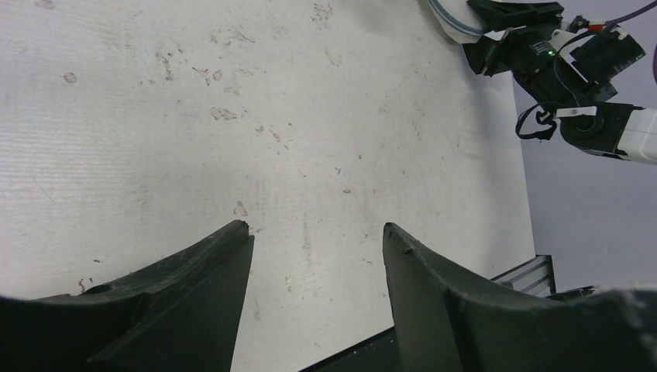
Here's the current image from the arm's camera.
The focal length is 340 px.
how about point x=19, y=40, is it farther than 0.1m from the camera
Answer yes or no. yes
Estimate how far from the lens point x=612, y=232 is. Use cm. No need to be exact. 62cm
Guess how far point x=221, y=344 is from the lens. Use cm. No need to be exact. 11cm
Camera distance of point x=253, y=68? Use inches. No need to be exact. 12in
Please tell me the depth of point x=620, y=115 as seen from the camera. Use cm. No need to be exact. 39cm
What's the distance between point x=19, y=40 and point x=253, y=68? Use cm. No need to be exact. 16cm
